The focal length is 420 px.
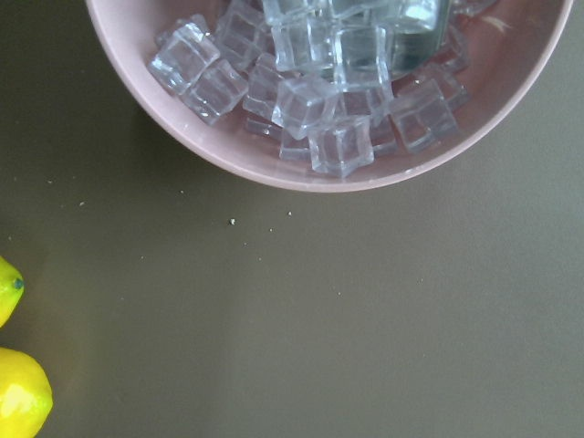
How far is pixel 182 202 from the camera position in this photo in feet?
0.903

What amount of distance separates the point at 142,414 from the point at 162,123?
21.5cm

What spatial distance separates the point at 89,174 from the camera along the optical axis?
0.275 m

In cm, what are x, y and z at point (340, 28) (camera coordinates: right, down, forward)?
(2.0, -8.0, 17.8)

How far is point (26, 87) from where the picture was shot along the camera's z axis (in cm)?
27.0

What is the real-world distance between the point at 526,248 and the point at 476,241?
32mm

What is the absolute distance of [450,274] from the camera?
277 millimetres

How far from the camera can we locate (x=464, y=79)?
217 millimetres

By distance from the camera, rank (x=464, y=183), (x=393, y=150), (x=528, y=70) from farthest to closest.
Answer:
(x=464, y=183)
(x=393, y=150)
(x=528, y=70)

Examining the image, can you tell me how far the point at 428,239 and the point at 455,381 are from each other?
9.9cm

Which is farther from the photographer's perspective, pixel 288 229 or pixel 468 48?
pixel 288 229

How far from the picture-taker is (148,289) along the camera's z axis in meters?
0.281

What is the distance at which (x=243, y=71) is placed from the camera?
0.218 meters

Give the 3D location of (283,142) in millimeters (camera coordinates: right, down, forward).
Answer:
(-5, -38, 215)

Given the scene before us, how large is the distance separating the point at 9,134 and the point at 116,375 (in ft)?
0.571

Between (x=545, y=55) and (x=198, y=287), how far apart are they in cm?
22.8

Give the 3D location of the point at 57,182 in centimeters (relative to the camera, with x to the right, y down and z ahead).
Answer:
(-15.4, -2.3, 27.5)

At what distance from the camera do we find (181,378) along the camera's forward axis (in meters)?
0.286

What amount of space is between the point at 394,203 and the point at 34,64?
248mm

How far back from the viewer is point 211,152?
0.571 ft

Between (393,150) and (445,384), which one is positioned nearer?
(393,150)

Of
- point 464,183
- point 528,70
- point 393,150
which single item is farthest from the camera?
point 464,183
